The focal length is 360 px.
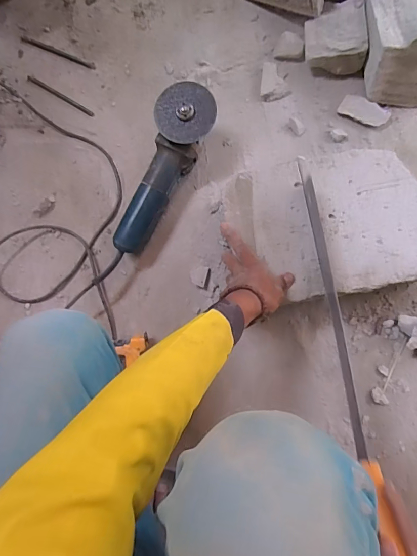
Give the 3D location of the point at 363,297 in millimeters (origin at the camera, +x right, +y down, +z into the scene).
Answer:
(259, 32, 593)

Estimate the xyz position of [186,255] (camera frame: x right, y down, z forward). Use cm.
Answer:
(-3.8, -3.9, 62.8)

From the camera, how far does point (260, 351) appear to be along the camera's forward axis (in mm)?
604

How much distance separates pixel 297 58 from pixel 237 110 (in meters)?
0.135

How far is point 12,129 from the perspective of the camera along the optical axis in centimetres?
68.6

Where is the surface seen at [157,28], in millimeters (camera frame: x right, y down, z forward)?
(-97, -476, 680)

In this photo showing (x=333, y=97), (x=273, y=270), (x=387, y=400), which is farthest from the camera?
(x=333, y=97)

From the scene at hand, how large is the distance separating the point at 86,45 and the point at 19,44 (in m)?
0.137

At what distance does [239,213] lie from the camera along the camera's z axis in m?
0.525

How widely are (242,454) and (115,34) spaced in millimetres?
776

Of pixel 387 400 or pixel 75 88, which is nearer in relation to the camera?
pixel 387 400

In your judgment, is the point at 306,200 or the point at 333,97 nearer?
the point at 306,200

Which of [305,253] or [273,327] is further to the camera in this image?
[273,327]

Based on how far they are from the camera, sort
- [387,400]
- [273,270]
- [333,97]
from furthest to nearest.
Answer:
[333,97] → [387,400] → [273,270]

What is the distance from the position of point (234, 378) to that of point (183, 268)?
20.7 centimetres

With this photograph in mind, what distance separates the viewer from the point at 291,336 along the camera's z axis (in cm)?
60.0

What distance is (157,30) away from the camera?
0.678 metres

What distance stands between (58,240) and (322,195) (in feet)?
1.527

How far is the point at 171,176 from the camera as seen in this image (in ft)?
1.954

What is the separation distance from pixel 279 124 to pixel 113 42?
362mm

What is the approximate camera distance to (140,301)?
0.630 meters

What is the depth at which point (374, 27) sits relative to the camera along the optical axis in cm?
56.8

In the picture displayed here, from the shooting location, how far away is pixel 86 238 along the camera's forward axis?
2.118 ft
